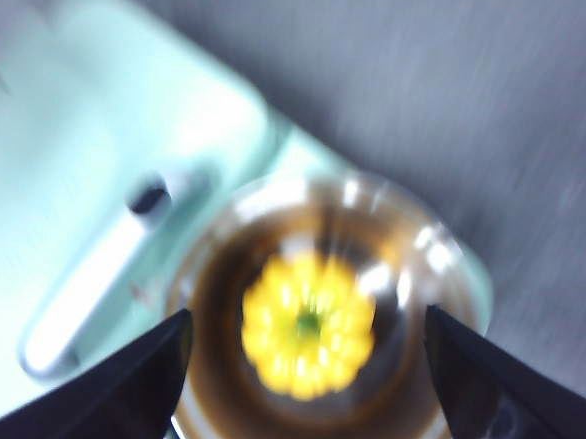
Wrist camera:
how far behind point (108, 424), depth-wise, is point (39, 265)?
19.7 centimetres
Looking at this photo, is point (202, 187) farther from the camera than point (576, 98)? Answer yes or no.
No
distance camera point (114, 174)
28.2 centimetres
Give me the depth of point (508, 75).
36.3 centimetres
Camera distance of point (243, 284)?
26.3 centimetres
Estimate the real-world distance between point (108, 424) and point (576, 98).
40.3 centimetres
